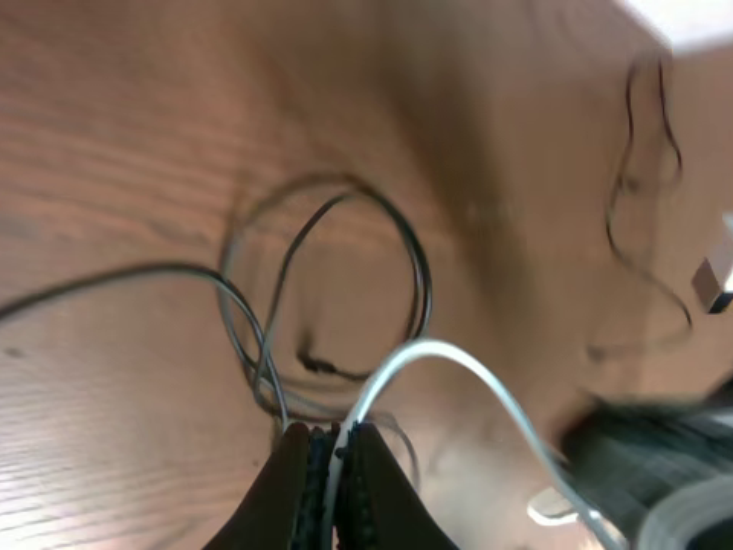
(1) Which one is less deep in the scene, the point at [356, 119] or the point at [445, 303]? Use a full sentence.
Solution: Comparing the point at [356, 119] and the point at [445, 303], the smaller distance from the camera belongs to the point at [356, 119].
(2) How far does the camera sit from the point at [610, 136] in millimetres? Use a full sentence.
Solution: The z-distance from the camera to the point at [610, 136] is 710 millimeters.
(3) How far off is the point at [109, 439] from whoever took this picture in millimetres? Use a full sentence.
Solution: The point at [109, 439] lies at roughly 273 millimeters from the camera.
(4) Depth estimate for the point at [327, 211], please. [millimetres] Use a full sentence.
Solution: The distance from the camera to the point at [327, 211] is 371 millimeters.
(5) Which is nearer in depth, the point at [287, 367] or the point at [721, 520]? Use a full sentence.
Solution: Comparing the point at [287, 367] and the point at [721, 520], the smaller distance from the camera belongs to the point at [721, 520].
